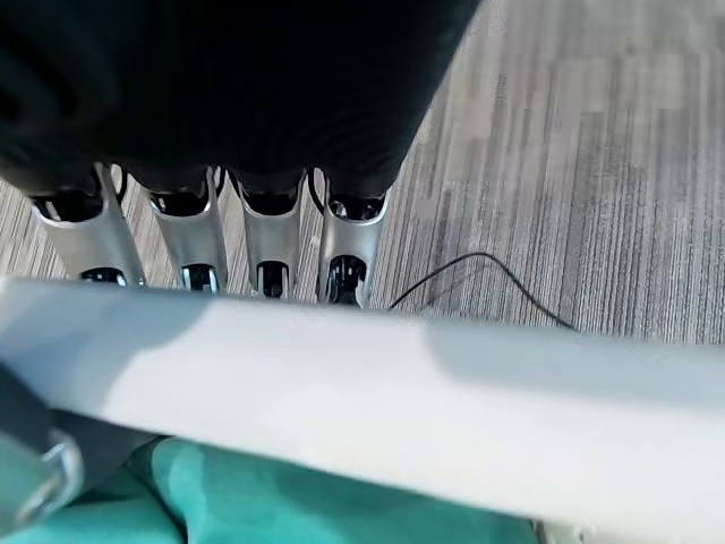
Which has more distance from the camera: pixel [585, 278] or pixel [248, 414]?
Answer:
pixel [585, 278]
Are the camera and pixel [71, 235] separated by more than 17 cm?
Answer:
nope
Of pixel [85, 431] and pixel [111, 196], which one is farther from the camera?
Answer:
pixel [111, 196]
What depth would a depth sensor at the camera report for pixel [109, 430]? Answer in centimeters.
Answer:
7.5 cm
